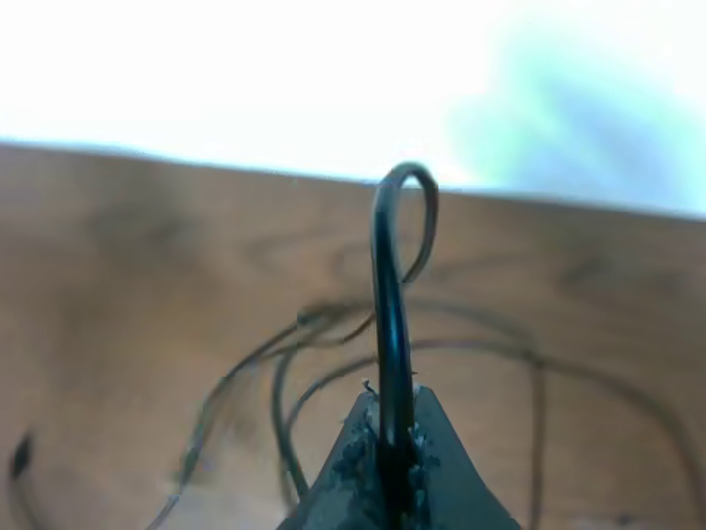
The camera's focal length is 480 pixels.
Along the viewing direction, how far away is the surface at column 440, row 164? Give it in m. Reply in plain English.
I'd say 0.477 metres.
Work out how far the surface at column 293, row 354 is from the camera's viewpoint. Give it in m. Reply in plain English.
Around 0.483 metres.
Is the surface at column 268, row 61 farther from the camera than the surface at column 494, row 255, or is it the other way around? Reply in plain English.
That's the surface at column 494, row 255.
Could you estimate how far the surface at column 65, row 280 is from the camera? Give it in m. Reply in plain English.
Roughly 0.549 metres.
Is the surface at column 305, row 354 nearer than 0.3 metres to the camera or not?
No
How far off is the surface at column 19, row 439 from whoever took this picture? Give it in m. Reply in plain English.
Roughly 0.486 metres from the viewpoint.
